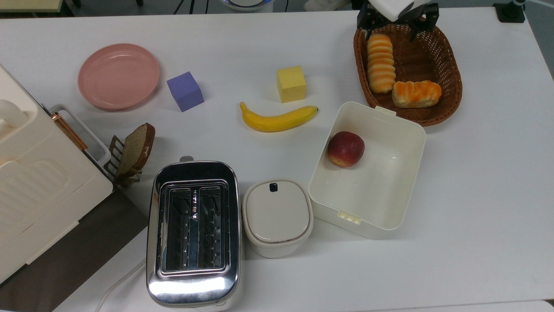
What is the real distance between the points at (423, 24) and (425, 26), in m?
0.006
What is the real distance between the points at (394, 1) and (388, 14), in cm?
2.1
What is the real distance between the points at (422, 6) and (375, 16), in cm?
11.1
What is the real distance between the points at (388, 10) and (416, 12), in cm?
9.5
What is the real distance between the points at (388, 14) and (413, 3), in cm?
4.5
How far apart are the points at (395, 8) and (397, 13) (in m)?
0.009
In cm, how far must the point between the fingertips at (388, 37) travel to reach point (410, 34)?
4.5
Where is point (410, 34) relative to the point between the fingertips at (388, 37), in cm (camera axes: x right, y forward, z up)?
4.3, -1.2, 0.4
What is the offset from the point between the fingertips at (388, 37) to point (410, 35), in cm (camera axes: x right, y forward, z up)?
4.2, -1.8, -0.1
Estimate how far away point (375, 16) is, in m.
0.77
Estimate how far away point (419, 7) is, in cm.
68.0
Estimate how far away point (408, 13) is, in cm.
69.2
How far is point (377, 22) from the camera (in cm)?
76.4
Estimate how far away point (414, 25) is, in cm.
75.7
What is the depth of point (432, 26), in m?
0.76
